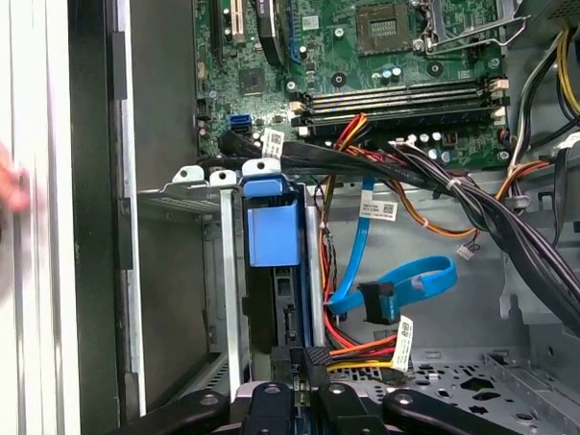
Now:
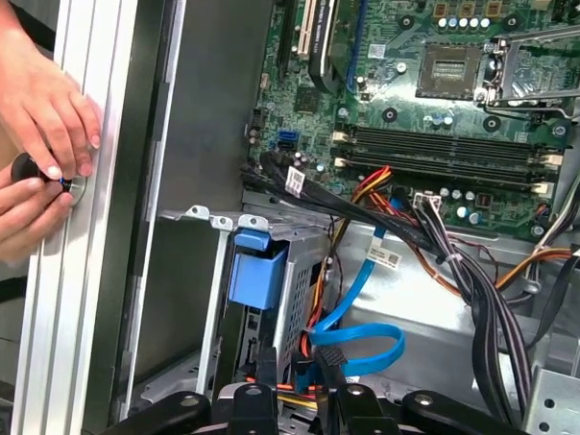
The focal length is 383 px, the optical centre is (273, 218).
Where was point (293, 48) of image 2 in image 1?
[226, 32]
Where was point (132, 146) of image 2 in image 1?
[90, 109]
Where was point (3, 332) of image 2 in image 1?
out of view
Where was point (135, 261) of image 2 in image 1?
[120, 252]
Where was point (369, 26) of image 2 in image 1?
[297, 1]
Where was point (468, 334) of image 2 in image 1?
[467, 276]
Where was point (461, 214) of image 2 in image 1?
[433, 156]
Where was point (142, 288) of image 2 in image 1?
[136, 284]
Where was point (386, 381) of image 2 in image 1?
hidden
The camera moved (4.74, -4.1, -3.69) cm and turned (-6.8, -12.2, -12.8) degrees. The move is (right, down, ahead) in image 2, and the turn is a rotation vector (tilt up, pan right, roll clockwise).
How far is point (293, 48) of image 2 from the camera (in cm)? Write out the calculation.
Match in image 1: (226, 32)
Lens distortion: small
Without the rotation = (226, 32) rotated by (6.8, 12.2, 12.8) degrees = (358, -27)
Shift in y = -27 - 48 = -75 px
Pixels from centre = -27 - 218 = -245 px
Depth = (focal length × move down - pixels from centre × move ahead) / shift = (383 × (-4.1) - (-245) × (-3.69)) / (-75) = (-1570.3 - 904.05) / (-75) = -2474.35 / (-75) = 33.0 cm
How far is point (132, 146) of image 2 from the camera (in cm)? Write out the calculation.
Match in image 1: (90, 109)
Lens distortion: small
Without the rotation = (90, 109) rotated by (6.8, 12.2, 12.8) degrees = (208, 39)
Shift in y = 39 - 146 = -107 px
Pixels from centre = 39 - 218 = -179 px
Depth = (focal length × move down - pixels from centre × move ahead) / shift = (383 × (-4.1) - (-179) × (-3.69)) / (-107) = (-1570.3 - 660.51) / (-107) = -2230.81 / (-107) = 20.8 cm
